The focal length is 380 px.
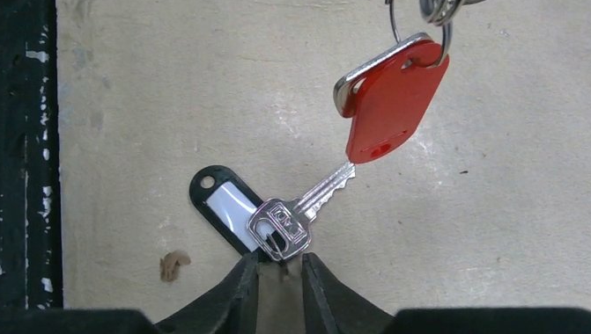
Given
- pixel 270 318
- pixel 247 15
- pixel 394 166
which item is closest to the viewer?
pixel 270 318

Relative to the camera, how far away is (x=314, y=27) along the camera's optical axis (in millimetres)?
189

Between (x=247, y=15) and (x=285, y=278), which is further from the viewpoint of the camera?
(x=247, y=15)

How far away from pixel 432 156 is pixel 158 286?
0.414 ft

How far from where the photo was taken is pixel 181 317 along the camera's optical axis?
0.262 ft

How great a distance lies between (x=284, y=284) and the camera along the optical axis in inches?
5.86

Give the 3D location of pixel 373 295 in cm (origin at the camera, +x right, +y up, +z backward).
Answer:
(3.0, -5.0, -14.8)

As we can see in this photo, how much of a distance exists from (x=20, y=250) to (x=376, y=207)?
148 mm

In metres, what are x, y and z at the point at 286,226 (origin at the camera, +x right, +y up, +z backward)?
(-0.004, -0.024, -0.154)

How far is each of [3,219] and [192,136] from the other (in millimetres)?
87

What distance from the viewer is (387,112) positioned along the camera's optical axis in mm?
113

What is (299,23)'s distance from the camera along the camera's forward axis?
190mm

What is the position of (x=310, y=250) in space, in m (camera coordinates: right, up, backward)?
(0.006, -0.034, -0.154)

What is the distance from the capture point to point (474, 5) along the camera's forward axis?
19.2 centimetres

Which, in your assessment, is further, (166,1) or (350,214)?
(166,1)

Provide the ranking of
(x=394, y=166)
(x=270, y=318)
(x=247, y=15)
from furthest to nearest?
(x=247, y=15) > (x=394, y=166) > (x=270, y=318)

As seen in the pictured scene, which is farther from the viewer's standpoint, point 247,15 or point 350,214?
point 247,15

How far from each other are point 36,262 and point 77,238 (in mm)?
18

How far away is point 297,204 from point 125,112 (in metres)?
0.090

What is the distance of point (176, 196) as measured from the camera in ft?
0.530

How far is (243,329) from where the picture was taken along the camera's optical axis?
7.5 cm

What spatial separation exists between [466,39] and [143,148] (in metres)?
0.159

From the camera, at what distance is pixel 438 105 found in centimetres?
17.4
